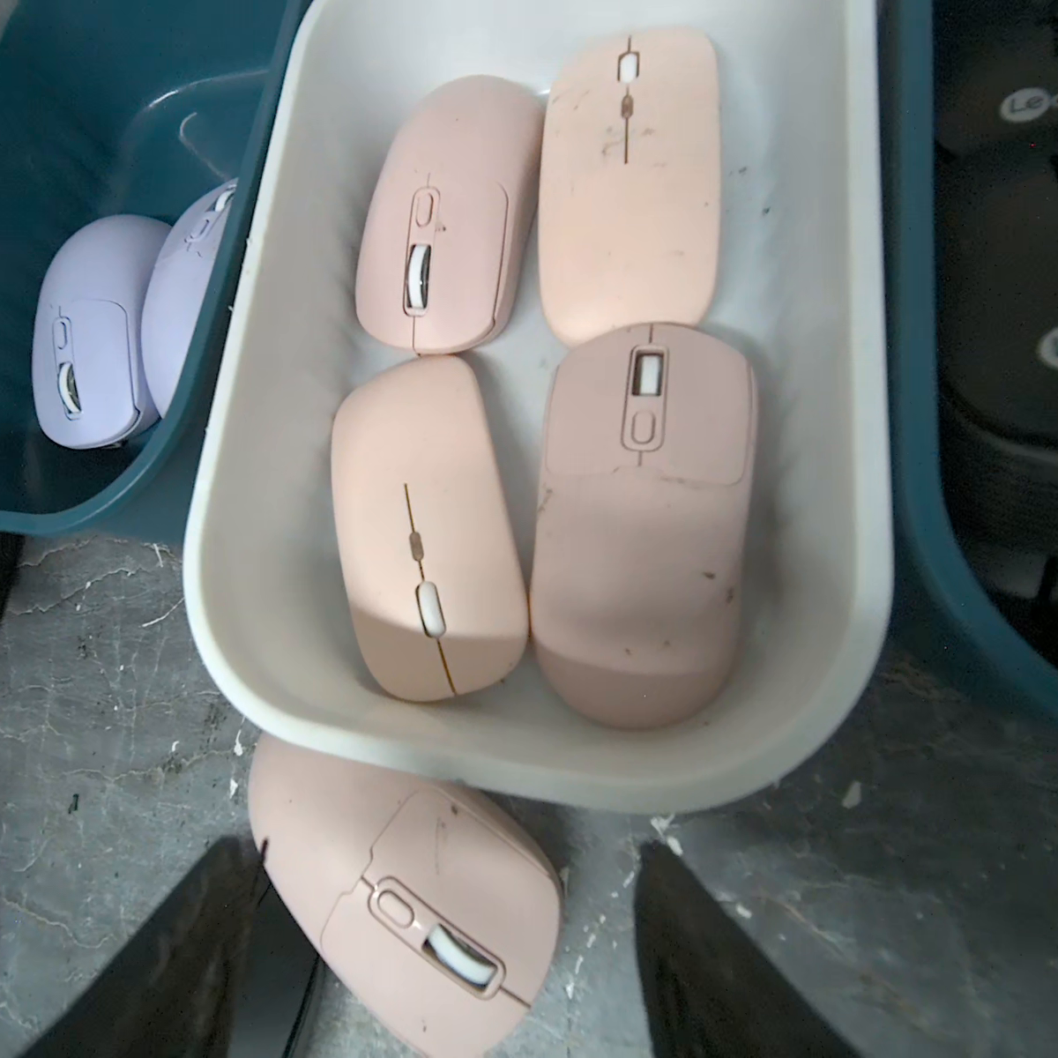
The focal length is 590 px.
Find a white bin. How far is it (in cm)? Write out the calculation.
Location: (799, 541)
Edges: (213, 406), (886, 406)
Apparent span = 886 - 213 = 673 px
Actual span ≈ 16.0 cm
Depth = focal length * actual span / apparent span = 590 * 16.0 / 673 = 14.0 cm
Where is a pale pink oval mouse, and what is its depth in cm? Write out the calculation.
Location: (646, 479)
Edges: (625, 726), (659, 325)
Apparent span = sqrt((659 - 625)^2 + (726 - 325)^2) = 402 px
Actual span ≈ 10.2 cm
Depth = focal length * actual span / apparent span = 590 * 10.2 / 402 = 15.0 cm
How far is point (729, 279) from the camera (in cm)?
19.3
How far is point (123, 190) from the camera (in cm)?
30.0
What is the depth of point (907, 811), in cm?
15.2
